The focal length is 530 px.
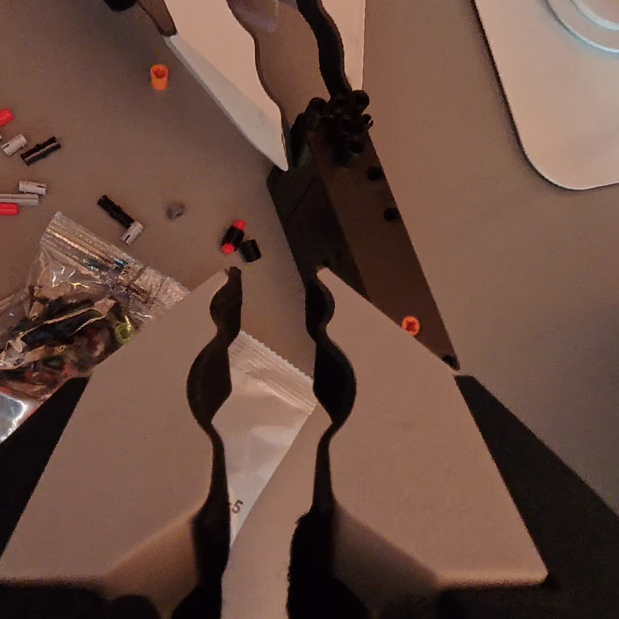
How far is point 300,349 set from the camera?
0.23 meters

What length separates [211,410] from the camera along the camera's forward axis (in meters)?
0.10

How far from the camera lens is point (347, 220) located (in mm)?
190

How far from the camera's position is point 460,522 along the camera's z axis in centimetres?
7.0

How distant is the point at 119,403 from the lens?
0.09 m

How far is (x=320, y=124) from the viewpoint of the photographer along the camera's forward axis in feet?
0.64

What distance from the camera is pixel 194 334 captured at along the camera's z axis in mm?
103

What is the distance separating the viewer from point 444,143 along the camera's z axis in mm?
278

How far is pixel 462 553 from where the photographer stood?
6.6 cm

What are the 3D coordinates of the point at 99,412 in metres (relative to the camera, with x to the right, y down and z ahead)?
(-0.034, 0.017, 0.083)
